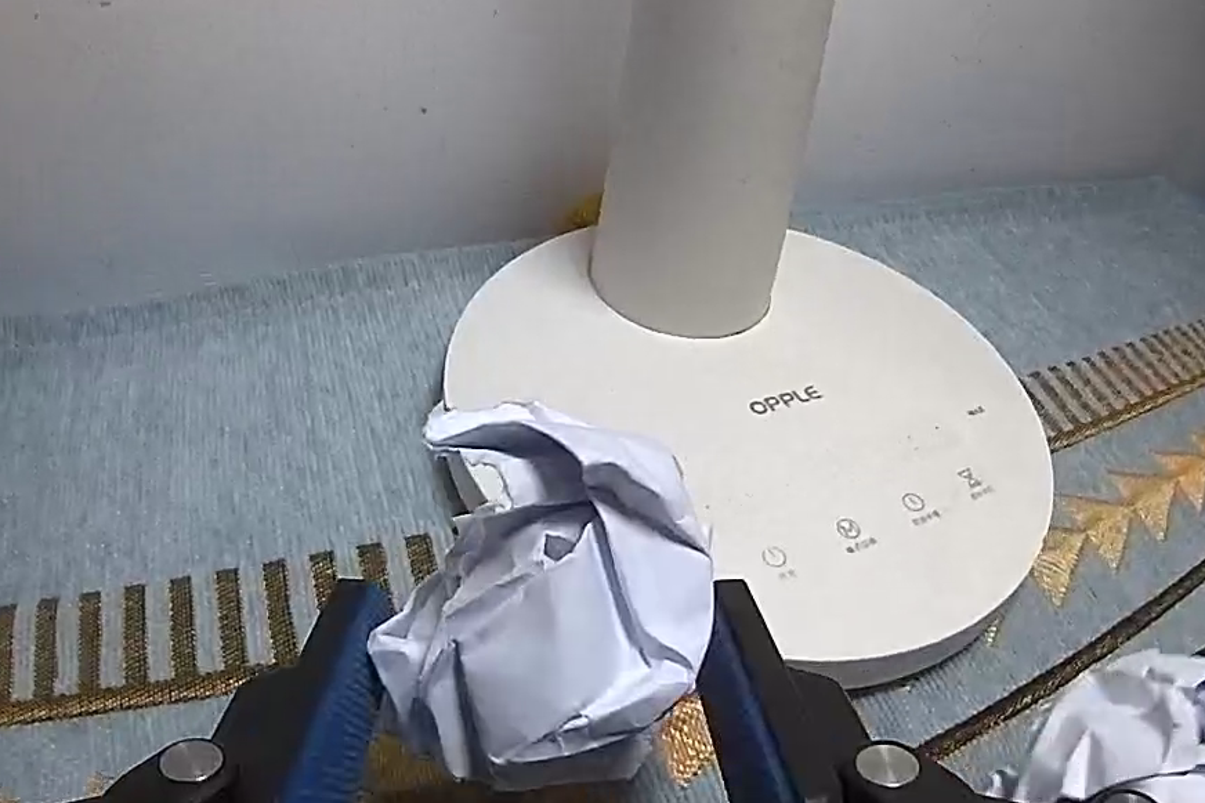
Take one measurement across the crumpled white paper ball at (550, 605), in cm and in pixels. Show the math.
True span ≈ 3.5 cm
Endpoints: (431, 574), (707, 647)
Apparent span = sqrt((707 - 431)^2 + (647 - 574)^2) = 285 px
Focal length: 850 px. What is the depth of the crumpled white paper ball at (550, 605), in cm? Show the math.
Depth = focal length * true span / apparent span = 850 * 3.5 / 285 = 10.4 cm
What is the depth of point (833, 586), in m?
0.157
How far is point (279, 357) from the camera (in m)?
0.220
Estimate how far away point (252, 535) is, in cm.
17.7
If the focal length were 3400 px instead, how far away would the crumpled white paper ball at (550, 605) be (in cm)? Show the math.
Depth = focal length * true span / apparent span = 3400 * 3.5 / 285 = 41.8 cm
